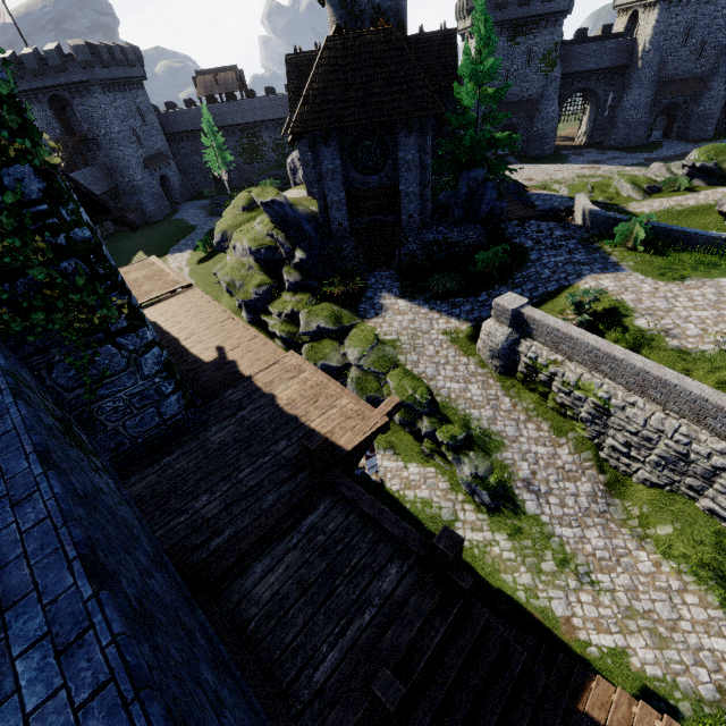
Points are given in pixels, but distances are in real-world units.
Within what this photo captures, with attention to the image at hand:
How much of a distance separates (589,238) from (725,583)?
14.7 m

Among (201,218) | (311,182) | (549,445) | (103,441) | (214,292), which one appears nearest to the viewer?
(103,441)

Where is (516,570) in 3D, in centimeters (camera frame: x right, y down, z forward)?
(471, 634, 1112)

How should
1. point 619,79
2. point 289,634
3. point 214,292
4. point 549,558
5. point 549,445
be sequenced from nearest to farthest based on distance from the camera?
point 289,634 → point 549,558 → point 549,445 → point 214,292 → point 619,79

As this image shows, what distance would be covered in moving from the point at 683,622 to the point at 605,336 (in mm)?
8676

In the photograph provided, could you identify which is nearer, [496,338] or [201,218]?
[496,338]

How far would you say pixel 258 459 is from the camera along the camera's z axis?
801cm

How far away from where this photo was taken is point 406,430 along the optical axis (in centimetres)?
1552

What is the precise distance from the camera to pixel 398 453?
14.8 m

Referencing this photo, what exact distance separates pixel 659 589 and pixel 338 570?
405 inches

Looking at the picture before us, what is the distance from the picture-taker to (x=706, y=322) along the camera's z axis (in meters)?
12.2

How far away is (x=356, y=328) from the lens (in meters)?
17.9

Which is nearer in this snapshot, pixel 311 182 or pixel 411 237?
pixel 411 237

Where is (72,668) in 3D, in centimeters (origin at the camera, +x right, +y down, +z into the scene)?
(-168, 176, 209)

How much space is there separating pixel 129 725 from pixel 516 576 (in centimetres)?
1177

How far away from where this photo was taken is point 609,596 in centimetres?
1035

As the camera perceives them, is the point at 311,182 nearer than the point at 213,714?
No

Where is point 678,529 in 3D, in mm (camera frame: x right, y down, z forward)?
(9526, 5011, 10945)

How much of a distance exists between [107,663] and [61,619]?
1.60 feet

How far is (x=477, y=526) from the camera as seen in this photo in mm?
12266

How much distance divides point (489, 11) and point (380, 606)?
57.6 metres

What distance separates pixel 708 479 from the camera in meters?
10.3

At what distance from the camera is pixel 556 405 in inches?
542
